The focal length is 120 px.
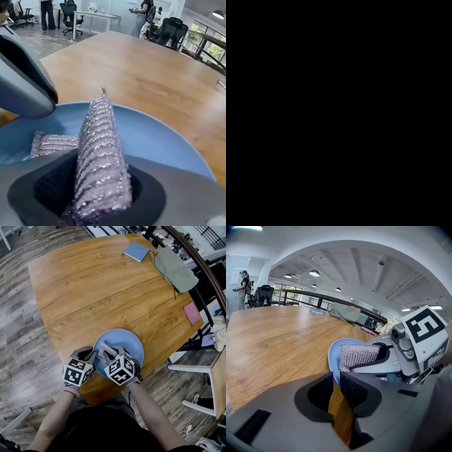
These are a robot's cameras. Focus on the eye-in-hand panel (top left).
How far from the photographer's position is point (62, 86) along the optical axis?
0.194 m

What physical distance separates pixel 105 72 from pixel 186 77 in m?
0.297

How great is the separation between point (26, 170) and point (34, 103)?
0.170 feet

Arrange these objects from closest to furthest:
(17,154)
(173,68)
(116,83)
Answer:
(17,154)
(116,83)
(173,68)

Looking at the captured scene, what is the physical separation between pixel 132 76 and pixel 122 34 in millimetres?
517

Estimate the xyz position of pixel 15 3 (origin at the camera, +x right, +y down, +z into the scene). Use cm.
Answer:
(-328.1, -379.0, 204.1)

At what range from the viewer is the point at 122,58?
0.347 metres

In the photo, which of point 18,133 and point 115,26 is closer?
point 18,133

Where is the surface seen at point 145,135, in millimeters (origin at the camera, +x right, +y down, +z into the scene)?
(39, 27, 145)

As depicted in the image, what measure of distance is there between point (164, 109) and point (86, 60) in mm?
222

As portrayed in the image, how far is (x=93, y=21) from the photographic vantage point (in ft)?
9.444

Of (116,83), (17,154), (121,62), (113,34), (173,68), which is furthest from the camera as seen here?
(113,34)

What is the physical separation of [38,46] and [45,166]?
282.2cm

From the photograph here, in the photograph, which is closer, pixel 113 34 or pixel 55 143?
pixel 55 143

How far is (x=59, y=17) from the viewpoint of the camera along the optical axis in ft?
9.475

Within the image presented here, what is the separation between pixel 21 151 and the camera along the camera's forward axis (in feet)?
0.316

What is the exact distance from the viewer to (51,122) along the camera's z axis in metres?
0.119

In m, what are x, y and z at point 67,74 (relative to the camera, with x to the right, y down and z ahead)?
(-0.094, -0.080, 0.221)

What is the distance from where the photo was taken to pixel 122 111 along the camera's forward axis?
0.144m

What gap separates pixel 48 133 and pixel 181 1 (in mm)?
4039

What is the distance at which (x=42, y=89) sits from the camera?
0.092 m

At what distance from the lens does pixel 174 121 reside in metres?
0.206

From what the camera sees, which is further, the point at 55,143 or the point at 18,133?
the point at 55,143
